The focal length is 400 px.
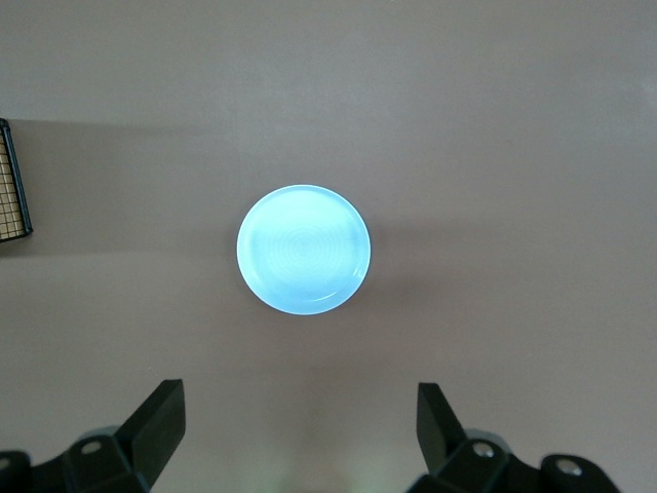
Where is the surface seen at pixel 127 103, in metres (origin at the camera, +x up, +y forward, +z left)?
(0.192, 0.523, 0.270)

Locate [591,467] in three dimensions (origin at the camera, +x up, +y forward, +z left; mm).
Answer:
(-54, 96, -64)

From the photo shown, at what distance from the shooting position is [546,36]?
0.512 meters

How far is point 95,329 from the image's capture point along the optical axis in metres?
0.590

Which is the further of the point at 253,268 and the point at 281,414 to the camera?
the point at 281,414

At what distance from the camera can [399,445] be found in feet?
2.097

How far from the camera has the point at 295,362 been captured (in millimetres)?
606

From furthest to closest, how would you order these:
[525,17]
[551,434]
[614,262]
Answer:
1. [551,434]
2. [614,262]
3. [525,17]

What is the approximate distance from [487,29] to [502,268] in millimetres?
324

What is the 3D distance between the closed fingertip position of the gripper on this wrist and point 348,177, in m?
0.416

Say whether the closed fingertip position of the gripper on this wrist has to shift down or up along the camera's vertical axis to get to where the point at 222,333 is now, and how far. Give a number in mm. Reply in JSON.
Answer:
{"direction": "down", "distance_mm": 68}

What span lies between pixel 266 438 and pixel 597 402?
20.96 inches

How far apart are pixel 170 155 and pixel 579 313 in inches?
25.05

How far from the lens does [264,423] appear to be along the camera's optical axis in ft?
2.059

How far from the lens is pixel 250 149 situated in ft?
1.765

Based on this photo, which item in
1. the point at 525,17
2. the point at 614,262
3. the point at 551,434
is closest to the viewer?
the point at 525,17

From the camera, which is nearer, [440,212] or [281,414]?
[440,212]

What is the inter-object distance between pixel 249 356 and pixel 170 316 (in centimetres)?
13.2

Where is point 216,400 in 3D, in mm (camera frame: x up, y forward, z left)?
(-237, 618, 180)

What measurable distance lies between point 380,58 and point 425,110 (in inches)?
3.54

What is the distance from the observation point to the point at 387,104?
1.731ft

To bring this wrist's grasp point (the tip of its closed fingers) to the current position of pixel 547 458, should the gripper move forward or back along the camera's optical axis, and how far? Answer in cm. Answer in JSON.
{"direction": "back", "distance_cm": 6.5}

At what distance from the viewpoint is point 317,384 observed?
614mm

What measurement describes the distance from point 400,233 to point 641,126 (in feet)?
1.169

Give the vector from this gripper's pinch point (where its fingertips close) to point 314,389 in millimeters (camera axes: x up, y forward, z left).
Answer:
(-160, 452, 15)

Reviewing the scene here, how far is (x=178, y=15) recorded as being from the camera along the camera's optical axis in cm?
50.1

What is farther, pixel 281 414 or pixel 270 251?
pixel 281 414
